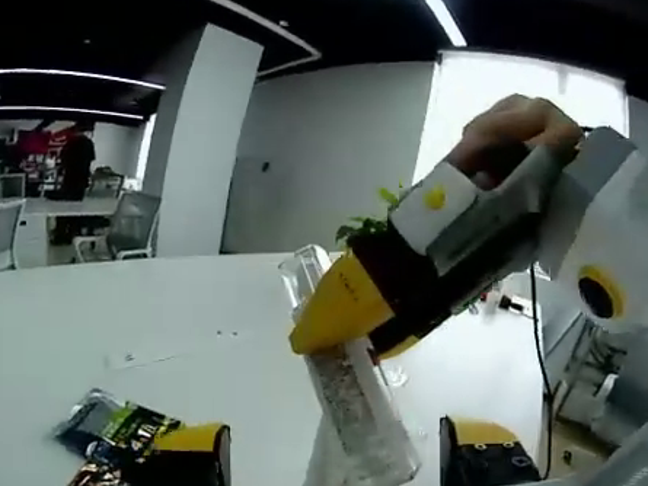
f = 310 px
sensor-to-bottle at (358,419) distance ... 0.1 metres
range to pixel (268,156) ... 3.6 metres
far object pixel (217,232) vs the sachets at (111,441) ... pixel (217,232)
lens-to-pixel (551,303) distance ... 1.8 metres
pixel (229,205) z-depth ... 3.9 metres
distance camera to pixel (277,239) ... 3.4 metres
